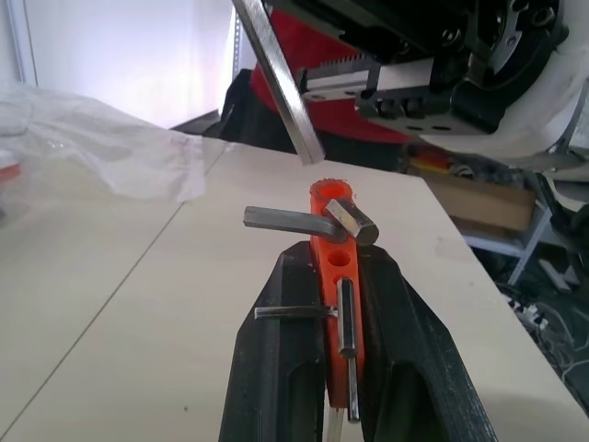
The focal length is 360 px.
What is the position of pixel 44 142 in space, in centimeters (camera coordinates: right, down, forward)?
(-28.0, -9.1, 40.2)

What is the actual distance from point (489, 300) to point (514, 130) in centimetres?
31.5

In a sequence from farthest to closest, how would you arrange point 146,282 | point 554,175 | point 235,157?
1. point 235,157
2. point 146,282
3. point 554,175

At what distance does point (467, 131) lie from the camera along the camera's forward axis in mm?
110

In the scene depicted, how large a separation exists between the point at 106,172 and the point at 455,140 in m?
0.43

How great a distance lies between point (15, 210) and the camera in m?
0.37

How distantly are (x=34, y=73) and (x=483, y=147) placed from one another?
3.398ft

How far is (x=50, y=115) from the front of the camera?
49.0 centimetres

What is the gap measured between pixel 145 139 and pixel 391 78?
54.1cm

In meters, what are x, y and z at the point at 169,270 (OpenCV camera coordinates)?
(-0.113, 0.042, 0.329)

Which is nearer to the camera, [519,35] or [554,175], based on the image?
[519,35]

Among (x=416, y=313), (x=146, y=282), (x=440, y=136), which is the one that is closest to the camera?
(x=416, y=313)

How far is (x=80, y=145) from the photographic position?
46.1 centimetres

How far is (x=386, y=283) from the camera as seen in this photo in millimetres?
71

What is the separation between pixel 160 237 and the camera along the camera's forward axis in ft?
1.22

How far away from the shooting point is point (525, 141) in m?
0.12

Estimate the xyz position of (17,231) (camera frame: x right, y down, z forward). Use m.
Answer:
(-0.261, 0.007, 0.339)

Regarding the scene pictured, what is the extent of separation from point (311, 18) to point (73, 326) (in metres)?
0.26

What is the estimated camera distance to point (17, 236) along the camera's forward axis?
0.33 meters

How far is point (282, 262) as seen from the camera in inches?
3.10

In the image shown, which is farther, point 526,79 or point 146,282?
point 146,282

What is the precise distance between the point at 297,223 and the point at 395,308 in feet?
0.09

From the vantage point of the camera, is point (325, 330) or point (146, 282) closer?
point (325, 330)
